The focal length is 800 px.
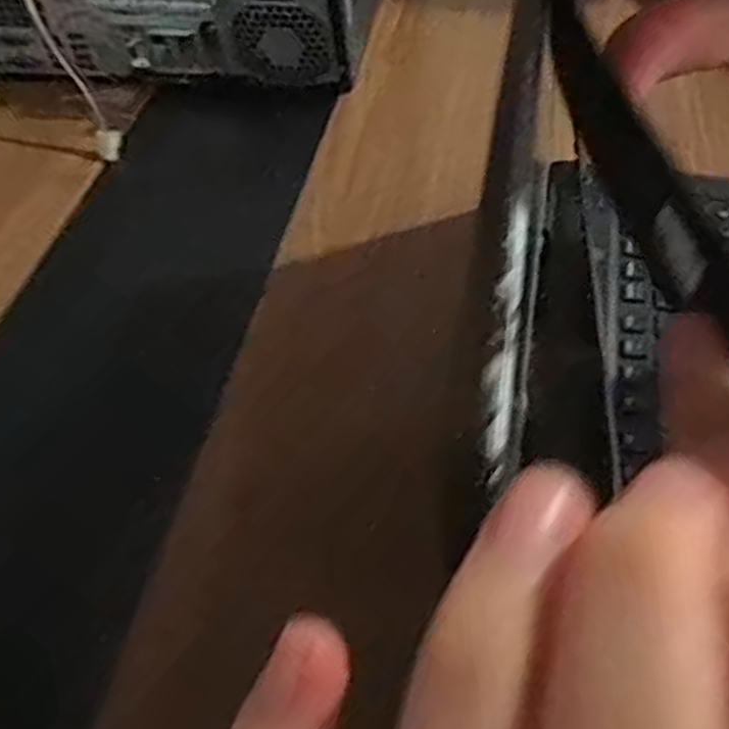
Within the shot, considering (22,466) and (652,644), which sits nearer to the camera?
(652,644)

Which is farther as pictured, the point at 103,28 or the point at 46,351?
the point at 103,28

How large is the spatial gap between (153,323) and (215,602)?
0.236 meters

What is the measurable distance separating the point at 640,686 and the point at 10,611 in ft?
1.510

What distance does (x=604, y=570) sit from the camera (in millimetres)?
79

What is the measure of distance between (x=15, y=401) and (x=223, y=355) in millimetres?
131

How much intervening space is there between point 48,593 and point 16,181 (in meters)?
0.276

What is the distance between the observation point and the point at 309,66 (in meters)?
0.612

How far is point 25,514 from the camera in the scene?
0.503 m

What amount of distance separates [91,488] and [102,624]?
0.257ft

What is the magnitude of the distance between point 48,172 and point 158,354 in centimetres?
15.2

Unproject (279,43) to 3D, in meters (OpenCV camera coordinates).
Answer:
(-0.063, -0.245, 0.604)

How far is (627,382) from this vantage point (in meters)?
0.395

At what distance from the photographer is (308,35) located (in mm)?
594

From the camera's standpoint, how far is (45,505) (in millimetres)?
511

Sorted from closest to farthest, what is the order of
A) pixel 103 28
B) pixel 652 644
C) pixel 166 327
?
pixel 652 644, pixel 166 327, pixel 103 28

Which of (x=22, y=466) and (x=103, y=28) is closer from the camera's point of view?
(x=22, y=466)

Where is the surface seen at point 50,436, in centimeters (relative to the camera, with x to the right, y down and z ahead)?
(-18.1, 3.9, 52.7)

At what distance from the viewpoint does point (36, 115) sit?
65.4 centimetres

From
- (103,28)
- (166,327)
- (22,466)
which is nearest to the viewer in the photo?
(22,466)

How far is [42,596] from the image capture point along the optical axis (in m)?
0.489

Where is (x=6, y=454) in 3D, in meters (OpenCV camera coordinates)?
(-0.198, 0.047, 0.509)

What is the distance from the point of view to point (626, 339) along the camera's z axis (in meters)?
0.410
